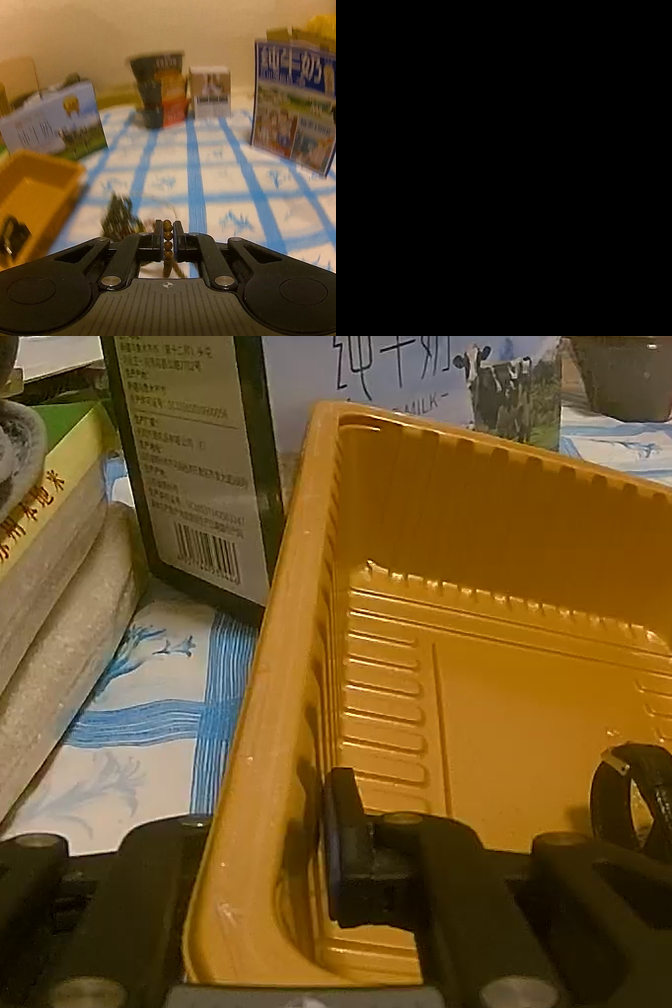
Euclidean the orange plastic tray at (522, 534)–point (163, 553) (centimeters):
19.1
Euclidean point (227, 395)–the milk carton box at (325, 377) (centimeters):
4.3
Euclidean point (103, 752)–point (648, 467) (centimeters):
42.7
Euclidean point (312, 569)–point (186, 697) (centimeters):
16.6
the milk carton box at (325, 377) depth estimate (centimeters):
29.6
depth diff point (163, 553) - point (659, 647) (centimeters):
6.7
